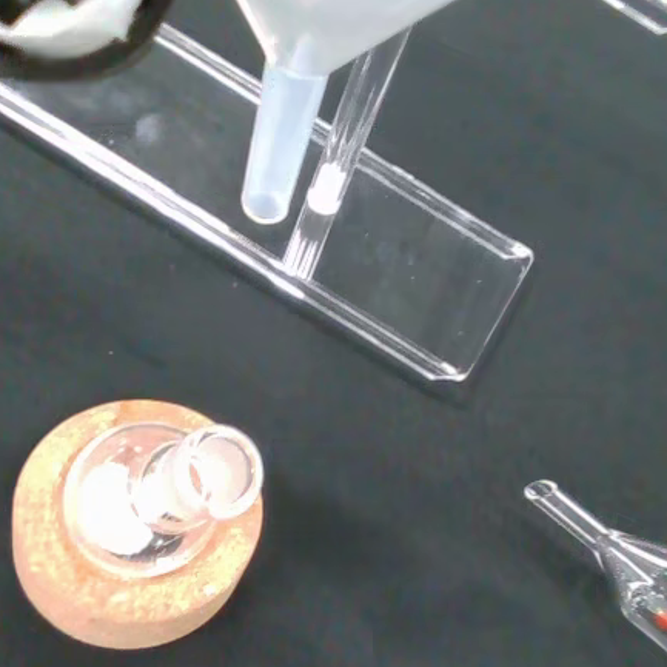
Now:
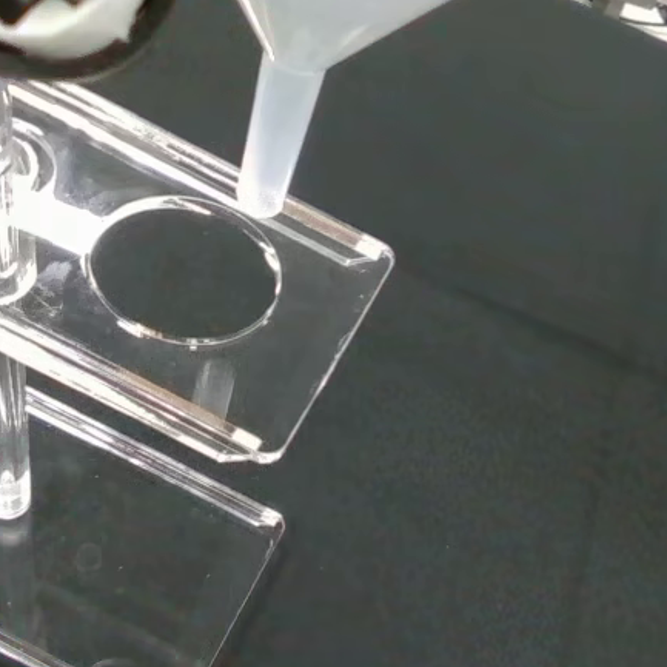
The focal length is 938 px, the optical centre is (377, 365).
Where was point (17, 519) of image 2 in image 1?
[330, 215]
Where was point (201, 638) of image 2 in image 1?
[473, 325]
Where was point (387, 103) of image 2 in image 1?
out of view
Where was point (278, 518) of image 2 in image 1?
[526, 252]
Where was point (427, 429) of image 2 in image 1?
[639, 213]
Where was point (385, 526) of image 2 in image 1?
[610, 277]
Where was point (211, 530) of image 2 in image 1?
[474, 253]
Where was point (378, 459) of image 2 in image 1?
[601, 228]
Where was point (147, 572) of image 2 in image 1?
[428, 272]
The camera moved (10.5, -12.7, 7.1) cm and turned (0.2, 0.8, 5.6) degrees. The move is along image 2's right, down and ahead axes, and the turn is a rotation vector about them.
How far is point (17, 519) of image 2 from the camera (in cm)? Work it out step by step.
Match in image 1: (330, 215)
Lens distortion: small
Corrected for the turn = (330, 215) rotated by (-0.2, -0.8, -5.6) degrees = (303, 224)
Parallax in y = 224 − 519 = -295 px
Pixels from centre = 224 − 365 = -141 px
Depth = (focal length × move down − pixels from centre × move ahead) / parallax = (938 × (-12.7) − (-141) × 7.1) / (-295) = (-11912.6 − (-1001.1)) / (-295) = -10911.5 / (-295) = 37.0 cm
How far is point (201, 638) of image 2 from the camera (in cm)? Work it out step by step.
Match in image 1: (473, 325)
Lens distortion: small
Corrected for the turn = (473, 325) rotated by (-0.2, -0.8, -5.6) degrees = (456, 320)
Parallax in y = 320 − 638 = -318 px
Pixels from centre = 320 − 365 = -45 px
Depth = (focal length × move down − pixels from centre × move ahead) / parallax = (938 × (-12.7) − (-45) × 7.1) / (-318) = (-11912.6 − (-319.5)) / (-318) = -11593.1 / (-318) = 36.5 cm
